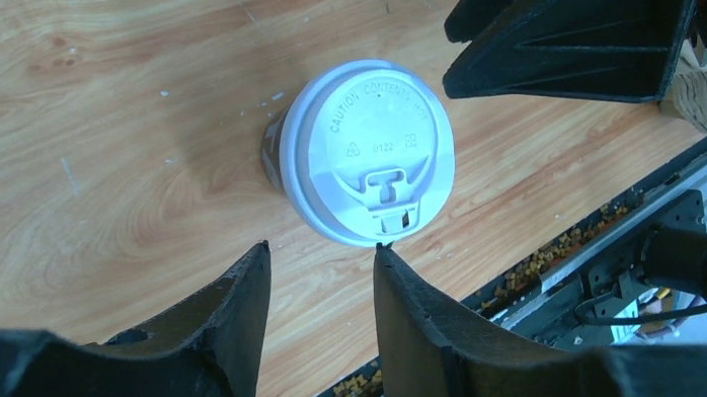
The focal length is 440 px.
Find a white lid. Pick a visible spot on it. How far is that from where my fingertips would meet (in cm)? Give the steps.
Where the fingertips would meet: pixel (321, 254), depth: about 14.9 cm
White lid: pixel (367, 147), depth: about 20.0 cm
Ahead = object depth - fingertip depth = 20.0 - 14.9 = 5.1 cm
Right of the fingertips: about 2.0 cm
Down from the fingertips: about -4.3 cm
Straight-line distance = sqrt(ahead^2 + right^2 + down^2) = sqrt(5.1^2 + 2.0^2 + (-4.3)^2) = 7.0 cm
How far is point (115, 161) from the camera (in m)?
0.25
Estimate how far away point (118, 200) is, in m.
0.26
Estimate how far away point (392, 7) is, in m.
0.31
